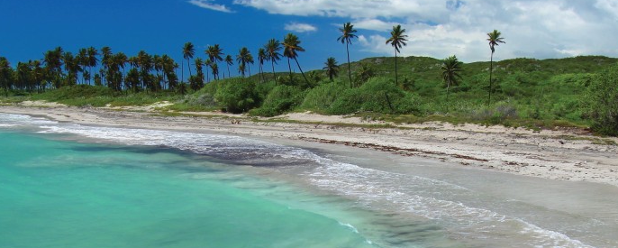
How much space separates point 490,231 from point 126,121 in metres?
49.6

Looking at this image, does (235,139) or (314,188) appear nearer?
(314,188)

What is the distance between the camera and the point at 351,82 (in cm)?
6457

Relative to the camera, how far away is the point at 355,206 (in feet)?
52.9

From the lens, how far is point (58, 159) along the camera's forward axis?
28884mm

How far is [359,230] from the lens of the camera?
1347cm

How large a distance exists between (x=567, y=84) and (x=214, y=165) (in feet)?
136

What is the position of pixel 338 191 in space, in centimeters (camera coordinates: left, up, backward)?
(-98, -228, -1850)

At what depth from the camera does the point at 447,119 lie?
1573 inches

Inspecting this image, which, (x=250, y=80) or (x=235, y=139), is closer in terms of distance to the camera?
(x=235, y=139)

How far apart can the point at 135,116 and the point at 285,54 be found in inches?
858

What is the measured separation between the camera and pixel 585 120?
3446cm

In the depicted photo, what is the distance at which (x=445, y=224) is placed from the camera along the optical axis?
44.8ft

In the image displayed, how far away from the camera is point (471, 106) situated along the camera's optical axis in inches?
1732

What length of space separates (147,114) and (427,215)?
55618mm

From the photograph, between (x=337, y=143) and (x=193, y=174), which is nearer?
(x=193, y=174)

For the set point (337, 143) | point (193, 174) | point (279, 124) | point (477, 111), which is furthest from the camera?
point (279, 124)

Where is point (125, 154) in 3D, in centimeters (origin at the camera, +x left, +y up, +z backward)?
(997, -168, -3004)

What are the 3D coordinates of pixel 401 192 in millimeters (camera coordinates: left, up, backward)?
(-2998, -2233, -17841)

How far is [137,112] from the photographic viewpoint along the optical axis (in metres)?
71.7

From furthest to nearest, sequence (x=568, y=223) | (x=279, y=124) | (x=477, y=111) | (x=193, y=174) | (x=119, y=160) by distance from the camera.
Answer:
1. (x=279, y=124)
2. (x=477, y=111)
3. (x=119, y=160)
4. (x=193, y=174)
5. (x=568, y=223)

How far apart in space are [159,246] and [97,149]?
70.9ft

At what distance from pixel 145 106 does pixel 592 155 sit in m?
65.5
